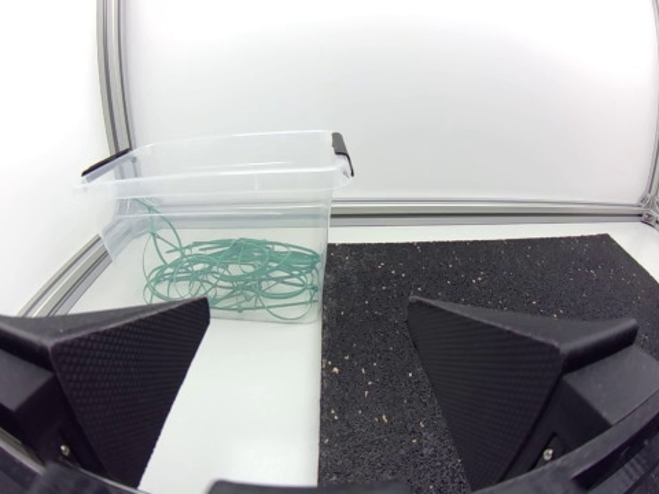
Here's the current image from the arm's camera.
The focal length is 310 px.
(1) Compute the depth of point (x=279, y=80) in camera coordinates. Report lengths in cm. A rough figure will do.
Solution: 46
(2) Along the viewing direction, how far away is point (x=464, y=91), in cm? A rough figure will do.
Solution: 46
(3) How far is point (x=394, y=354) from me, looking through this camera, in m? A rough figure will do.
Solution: 0.28
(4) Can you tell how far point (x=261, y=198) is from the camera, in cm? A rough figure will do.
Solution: 24
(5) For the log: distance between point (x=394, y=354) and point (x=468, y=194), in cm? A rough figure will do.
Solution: 41
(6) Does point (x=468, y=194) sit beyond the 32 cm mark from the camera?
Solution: Yes.
